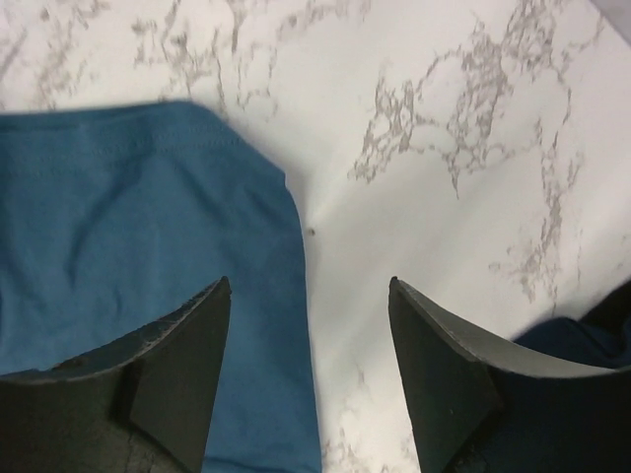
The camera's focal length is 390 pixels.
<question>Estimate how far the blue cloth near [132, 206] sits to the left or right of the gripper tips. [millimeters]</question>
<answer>Left 80 mm.</answer>
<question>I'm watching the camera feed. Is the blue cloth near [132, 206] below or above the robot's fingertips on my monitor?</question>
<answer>Above.</answer>
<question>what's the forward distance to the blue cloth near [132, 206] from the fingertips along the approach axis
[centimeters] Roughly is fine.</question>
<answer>4 cm.</answer>
